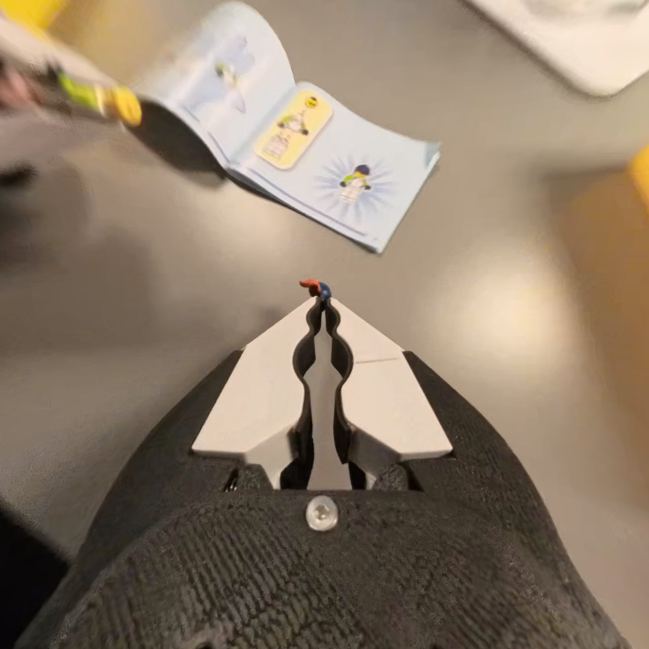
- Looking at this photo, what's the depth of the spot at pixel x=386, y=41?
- That's 25.5 centimeters.
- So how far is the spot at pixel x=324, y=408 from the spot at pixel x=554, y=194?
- It comes to 24.2 centimeters.
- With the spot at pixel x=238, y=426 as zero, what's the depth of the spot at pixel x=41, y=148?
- The spot at pixel x=41, y=148 sits 4.6 centimeters further back.
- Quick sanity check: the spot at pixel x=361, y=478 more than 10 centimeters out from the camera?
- Yes
